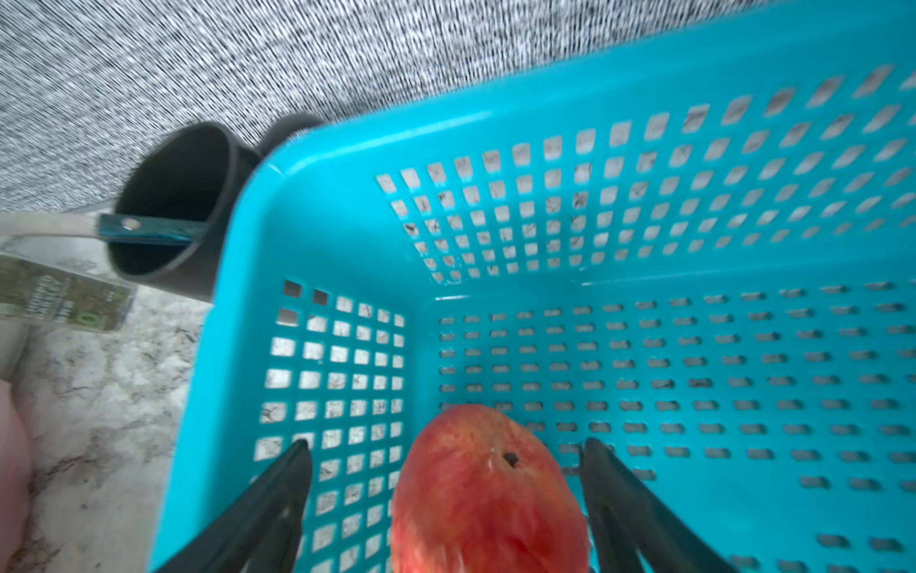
The teal basket near column 347, row 143 is out of line with the gripper, and to fix that it must be moved in the image to the right.
The vertical direction in the picture that takes the apple near column 489, row 490 to the teal basket near column 347, row 143 is up.
Left/right direction to push the black cup near column 184, row 199 to the teal basket near column 347, row 143: right.
The gripper backs away from the apple near column 489, row 490 by moving to the left.
For the apple near column 489, row 490 versus the black cup near column 184, row 199 in the camera frame, the vertical direction is down.
